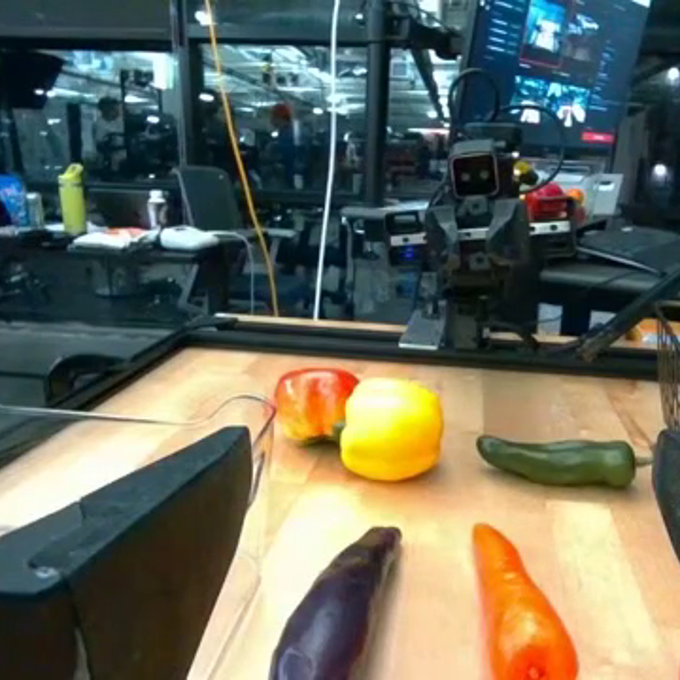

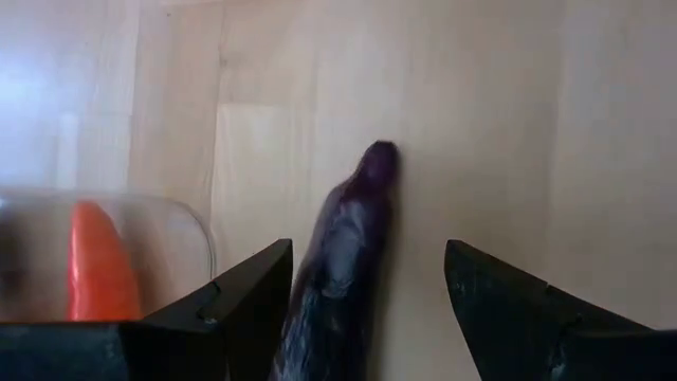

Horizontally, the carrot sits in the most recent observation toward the left.
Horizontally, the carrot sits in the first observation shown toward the right.
